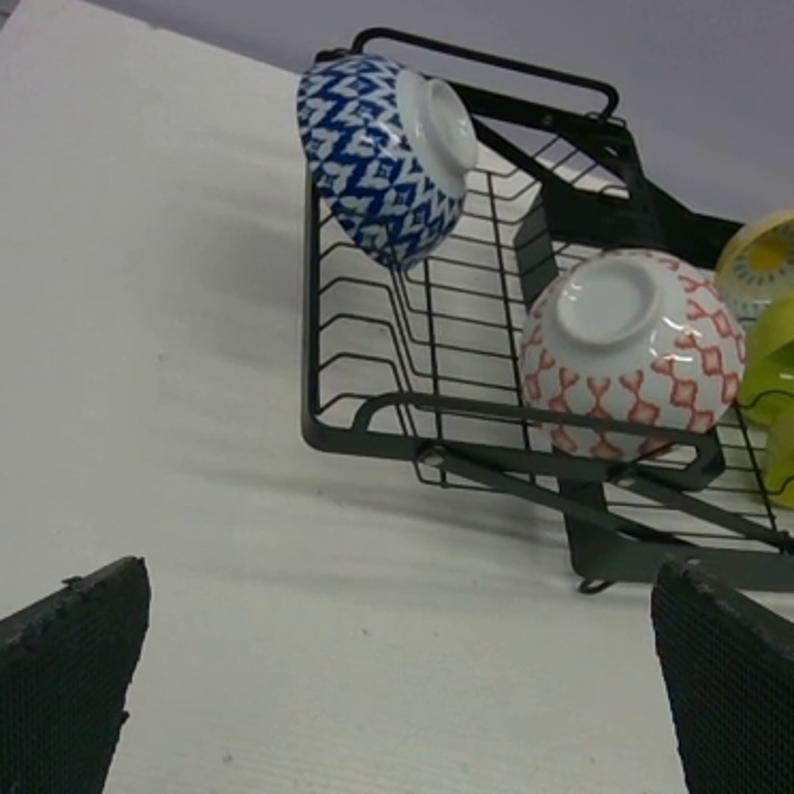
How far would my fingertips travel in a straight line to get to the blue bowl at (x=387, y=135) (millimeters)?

About 314 mm.

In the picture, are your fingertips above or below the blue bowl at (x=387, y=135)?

Below.

